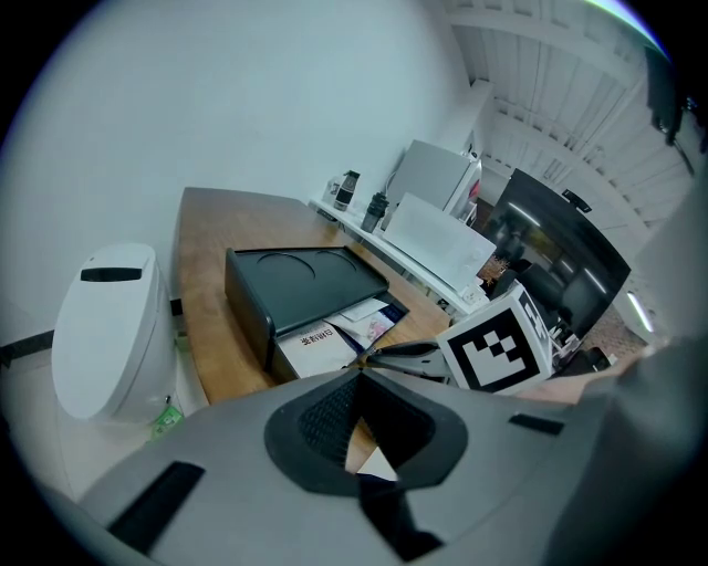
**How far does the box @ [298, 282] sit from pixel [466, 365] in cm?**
20.1 cm

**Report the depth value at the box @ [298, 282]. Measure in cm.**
21.3 cm

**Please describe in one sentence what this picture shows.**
A fisheye view from a gripper shows a wooden table holding a dark box-like organiser with papers beneath its top, with a white bin to the left and a large dark screen and other items to the right.

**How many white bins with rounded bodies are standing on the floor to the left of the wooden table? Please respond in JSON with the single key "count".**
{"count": 1}

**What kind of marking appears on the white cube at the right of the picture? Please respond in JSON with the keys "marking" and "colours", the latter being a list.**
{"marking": "square fiducial marker pattern", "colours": ["black", "white"]}

